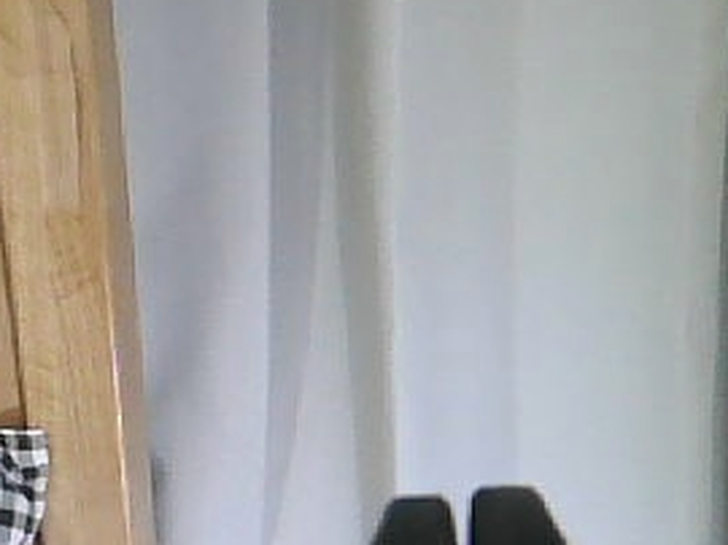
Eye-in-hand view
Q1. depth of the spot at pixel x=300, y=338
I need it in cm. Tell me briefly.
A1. Close to 94.7 centimeters.

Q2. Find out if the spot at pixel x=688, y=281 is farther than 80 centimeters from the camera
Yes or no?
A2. yes

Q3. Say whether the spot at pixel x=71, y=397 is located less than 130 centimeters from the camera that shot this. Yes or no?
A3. yes

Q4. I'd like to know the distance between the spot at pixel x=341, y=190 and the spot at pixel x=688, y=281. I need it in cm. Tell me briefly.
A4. Estimated: 28.5 centimeters.

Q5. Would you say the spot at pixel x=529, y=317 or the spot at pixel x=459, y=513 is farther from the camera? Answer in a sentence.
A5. It's the spot at pixel x=529, y=317.

